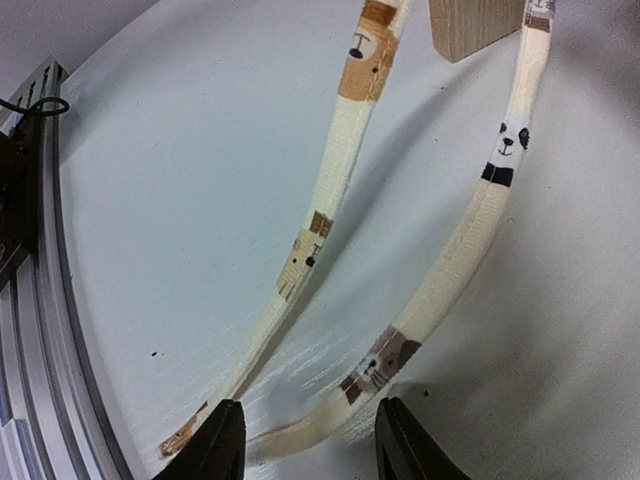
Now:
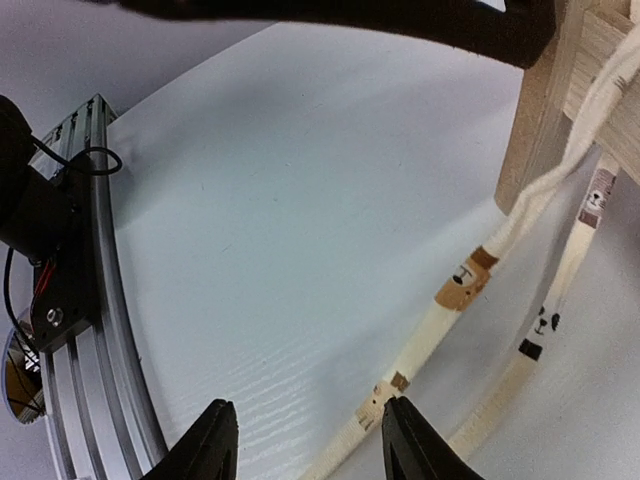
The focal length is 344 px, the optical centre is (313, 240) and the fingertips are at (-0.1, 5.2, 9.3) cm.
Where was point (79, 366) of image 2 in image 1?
[18, 303]
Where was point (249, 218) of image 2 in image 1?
[178, 118]
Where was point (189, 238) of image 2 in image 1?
[122, 149]
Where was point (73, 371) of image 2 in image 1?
[13, 309]
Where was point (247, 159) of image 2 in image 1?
[180, 70]
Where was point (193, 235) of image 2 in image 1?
[125, 146]
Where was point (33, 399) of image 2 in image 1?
out of view
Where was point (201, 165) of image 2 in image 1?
[138, 87]
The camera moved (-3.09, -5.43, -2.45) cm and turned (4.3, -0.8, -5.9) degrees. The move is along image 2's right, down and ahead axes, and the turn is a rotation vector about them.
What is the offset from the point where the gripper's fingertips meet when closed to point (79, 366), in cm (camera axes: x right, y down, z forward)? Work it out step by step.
In image 1: (18, 303)
Lens distortion: too large to triangulate
Depth: about 18.7 cm
Right of the camera: about -16.0 cm
Down from the camera: about 8.6 cm
Offset = (right, down, depth) - fingertips = (-16.0, 8.6, 18.7) - (-0.1, 5.2, 9.3) = (-15.9, 3.4, 9.4) cm
If I closed now, would that point be between the fingertips? no
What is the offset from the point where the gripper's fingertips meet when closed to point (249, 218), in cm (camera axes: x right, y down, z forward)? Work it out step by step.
In image 1: (178, 118)
Lens distortion: too large to triangulate
Depth: about 21.8 cm
Right of the camera = (x - centre x) * depth / focal length = (249 - 313) * 21.8 / 344 = -4.1 cm
Down from the camera = (y - centre y) * depth / focal length = (218 - 240) * 21.8 / 344 = -1.4 cm
Offset = (right, down, depth) - fingertips = (-4.1, -1.4, 21.8) - (-0.1, 5.2, 9.3) = (-4.0, -6.6, 12.5) cm
If I closed now, would that point be between the fingertips? no
